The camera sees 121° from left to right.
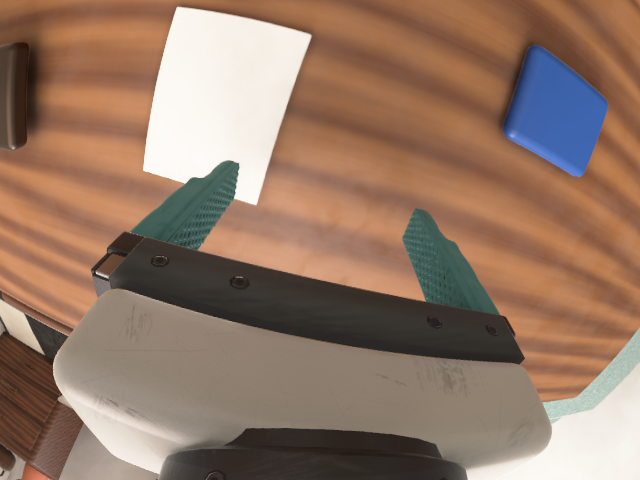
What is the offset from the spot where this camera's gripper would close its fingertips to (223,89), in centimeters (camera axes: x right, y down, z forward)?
(-6.9, -7.9, -0.3)

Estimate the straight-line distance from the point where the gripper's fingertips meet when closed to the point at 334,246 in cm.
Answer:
6.7

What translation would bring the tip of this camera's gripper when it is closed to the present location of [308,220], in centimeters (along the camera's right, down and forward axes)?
(-1.2, 0.8, 4.9)

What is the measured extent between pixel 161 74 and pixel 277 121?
95 millimetres

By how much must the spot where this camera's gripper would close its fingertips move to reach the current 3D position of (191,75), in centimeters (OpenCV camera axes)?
(-9.2, -9.1, -0.9)

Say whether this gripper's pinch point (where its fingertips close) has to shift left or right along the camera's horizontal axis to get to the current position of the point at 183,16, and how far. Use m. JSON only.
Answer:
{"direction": "left", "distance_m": 0.097}

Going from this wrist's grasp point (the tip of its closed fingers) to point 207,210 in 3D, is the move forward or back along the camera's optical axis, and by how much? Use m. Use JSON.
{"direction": "back", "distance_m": 0.055}

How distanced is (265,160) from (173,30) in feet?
0.393

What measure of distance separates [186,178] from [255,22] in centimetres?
12.5

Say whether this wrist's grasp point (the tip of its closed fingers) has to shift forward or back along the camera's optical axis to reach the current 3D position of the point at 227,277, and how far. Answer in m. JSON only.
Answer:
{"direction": "back", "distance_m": 0.115}

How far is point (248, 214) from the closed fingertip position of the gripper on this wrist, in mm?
76

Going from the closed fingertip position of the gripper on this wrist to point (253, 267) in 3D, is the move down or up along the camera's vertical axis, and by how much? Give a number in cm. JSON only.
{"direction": "down", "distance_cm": 3.0}

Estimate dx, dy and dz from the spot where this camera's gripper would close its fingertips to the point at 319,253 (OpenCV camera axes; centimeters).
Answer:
(-0.4, 3.4, 6.4)

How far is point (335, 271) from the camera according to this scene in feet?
0.842

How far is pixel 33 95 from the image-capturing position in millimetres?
170

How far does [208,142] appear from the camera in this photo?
0.200 meters

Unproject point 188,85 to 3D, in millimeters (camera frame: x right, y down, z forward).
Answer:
(-92, -108, 179)

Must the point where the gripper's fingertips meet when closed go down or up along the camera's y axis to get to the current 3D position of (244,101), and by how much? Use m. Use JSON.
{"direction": "up", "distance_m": 0.070}

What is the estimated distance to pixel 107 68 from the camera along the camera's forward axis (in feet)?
0.555

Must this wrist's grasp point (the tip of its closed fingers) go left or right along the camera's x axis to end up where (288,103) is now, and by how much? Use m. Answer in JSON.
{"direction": "left", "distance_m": 0.024}
